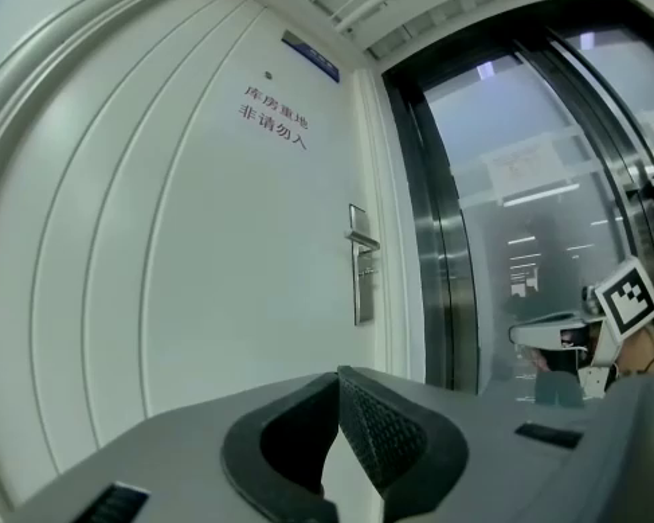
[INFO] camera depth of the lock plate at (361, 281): 53.4 cm.
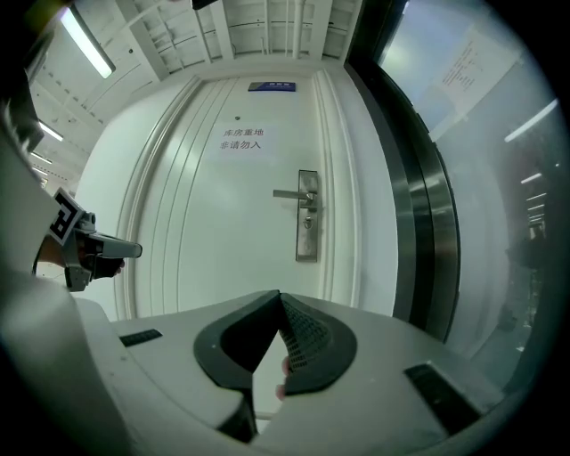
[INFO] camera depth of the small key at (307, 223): 45.8 cm.
